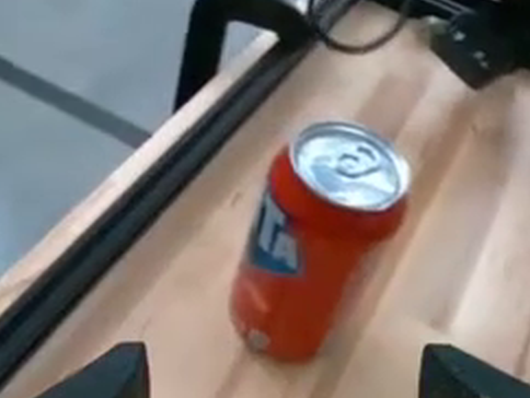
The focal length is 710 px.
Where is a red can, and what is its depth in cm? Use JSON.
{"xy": [333, 206], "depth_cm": 29.7}
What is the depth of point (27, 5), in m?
2.09
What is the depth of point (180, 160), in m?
0.46
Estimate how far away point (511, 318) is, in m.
0.44
